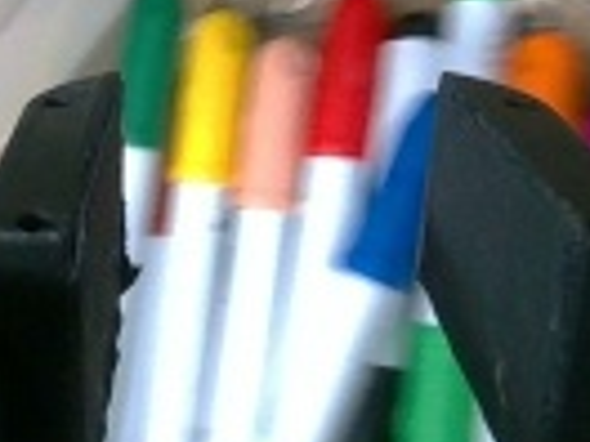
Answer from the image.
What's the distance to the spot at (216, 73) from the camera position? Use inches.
The camera is 9.9 in from the spot at (216, 73).
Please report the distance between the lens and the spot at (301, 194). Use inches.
9.8 in or so.
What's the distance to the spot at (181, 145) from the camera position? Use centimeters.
25.2 cm or so.
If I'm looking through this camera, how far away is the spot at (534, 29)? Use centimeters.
Looks like 24.9 cm.
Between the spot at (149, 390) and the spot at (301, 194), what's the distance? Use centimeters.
Estimated: 6.3 cm.
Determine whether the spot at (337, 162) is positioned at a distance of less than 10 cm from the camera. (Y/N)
N
